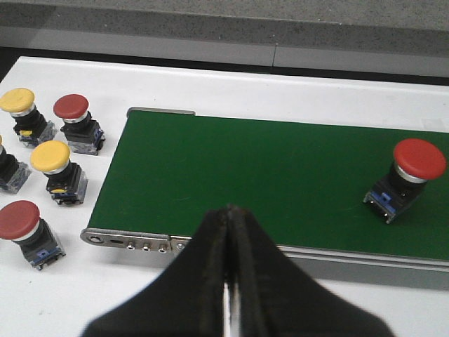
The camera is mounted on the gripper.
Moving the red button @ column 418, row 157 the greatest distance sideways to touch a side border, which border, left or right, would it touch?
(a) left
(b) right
(a)
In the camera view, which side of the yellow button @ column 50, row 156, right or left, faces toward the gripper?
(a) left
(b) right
(b)
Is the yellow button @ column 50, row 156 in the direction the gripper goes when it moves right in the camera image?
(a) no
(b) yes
(a)
